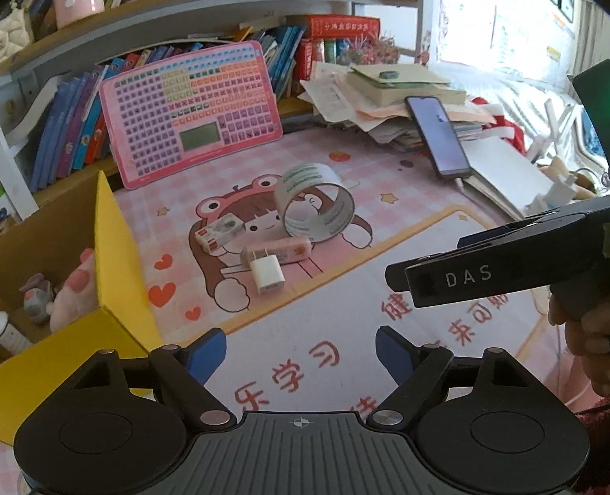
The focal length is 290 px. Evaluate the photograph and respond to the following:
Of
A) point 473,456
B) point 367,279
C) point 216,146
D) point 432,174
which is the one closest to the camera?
point 473,456

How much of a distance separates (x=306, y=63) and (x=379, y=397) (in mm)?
652

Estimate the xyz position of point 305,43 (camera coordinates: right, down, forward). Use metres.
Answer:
(0.003, -0.458, 0.544)

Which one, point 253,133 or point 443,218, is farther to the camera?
point 253,133

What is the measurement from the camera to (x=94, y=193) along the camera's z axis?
272mm

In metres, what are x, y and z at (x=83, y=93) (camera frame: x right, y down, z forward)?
(-0.415, -0.299, 0.380)

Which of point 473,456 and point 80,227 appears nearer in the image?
point 473,456

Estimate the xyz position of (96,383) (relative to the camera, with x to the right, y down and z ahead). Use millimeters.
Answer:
(-69, 44, 71)

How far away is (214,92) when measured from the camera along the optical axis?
469 millimetres

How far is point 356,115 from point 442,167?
0.16 meters

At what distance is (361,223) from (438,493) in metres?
0.34

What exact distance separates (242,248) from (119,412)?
291 millimetres

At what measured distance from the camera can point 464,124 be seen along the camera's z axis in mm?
499

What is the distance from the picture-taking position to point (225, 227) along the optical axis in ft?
1.13

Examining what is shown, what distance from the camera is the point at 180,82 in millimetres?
436

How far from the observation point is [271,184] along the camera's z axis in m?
0.44

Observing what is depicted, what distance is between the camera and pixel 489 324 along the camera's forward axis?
25.5 centimetres

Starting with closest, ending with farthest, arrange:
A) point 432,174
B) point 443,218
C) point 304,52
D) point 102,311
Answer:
point 102,311, point 443,218, point 432,174, point 304,52

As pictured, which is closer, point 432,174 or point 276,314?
point 276,314

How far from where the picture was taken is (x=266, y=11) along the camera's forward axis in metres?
0.56

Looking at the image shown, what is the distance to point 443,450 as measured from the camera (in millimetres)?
44

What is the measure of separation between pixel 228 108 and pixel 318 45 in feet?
1.04

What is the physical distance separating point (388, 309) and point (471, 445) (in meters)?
0.24
